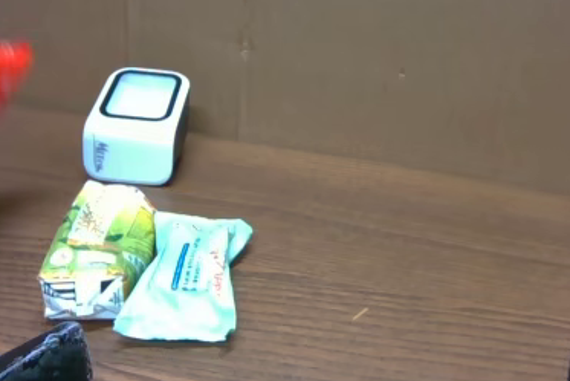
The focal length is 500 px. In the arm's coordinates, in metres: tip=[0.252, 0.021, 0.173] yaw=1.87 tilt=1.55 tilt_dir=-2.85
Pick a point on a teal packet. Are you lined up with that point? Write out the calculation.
Teal packet: at (181, 308)
Where the gripper would land if it went straight down: below the picture
Gap right in the picture ≈ -0.077 m
Gap up in the picture ≈ 0.184 m
Picture right, in the arm's axes = (cos(yaw), sin(yaw)) = (cos(1.87), sin(1.87)) = (-0.295, 0.956)
Picture up, in the arm's axes = (-sin(yaw), cos(yaw)) = (-0.956, -0.295)
Move = gap right * picture right + gap up * picture up = -0.077 * (-0.295, 0.956) + 0.184 * (-0.956, -0.295) = (-0.153, -0.128) m
New position = tip + move = (0.252, 0.021) + (-0.153, -0.128) = (0.099, -0.107) m
Distance to move = sqrt((-0.153)^2 + (-0.128)^2) = 0.199 m
Lined up (within 0.02 m)? 0.199 >= 0.02, so no
